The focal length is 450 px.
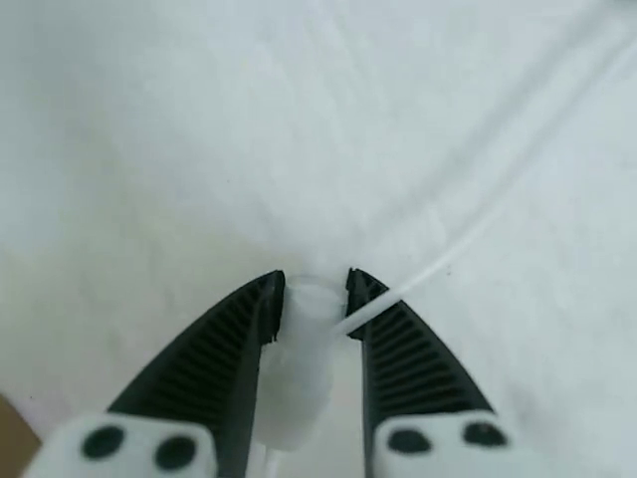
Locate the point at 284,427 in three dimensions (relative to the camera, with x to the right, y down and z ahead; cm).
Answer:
(-1.3, 6.0, 14.3)

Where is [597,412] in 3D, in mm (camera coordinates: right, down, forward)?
(81, 52, 134)

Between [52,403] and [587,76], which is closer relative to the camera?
[587,76]

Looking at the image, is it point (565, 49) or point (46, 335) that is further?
point (46, 335)

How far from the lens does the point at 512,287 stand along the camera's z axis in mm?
131

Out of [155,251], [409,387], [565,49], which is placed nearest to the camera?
[409,387]

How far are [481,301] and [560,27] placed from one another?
0.256 feet

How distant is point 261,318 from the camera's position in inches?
4.53

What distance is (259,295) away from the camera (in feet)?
0.393

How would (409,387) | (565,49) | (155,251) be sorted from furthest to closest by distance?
1. (155,251)
2. (565,49)
3. (409,387)

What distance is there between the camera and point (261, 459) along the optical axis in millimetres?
150

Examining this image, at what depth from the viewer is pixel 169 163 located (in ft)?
0.474

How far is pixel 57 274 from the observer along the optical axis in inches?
6.11

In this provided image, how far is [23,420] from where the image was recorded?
155 millimetres

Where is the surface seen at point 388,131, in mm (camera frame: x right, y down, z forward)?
(18, -31, 131)

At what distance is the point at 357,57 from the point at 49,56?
0.321 feet

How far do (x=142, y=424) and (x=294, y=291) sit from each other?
0.196 feet

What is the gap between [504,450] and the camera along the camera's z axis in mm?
74

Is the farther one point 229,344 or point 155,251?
point 155,251

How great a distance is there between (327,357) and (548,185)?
80 millimetres

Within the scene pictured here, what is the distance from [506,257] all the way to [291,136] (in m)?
0.073

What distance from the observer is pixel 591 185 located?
0.125 metres

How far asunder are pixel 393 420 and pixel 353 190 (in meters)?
0.072
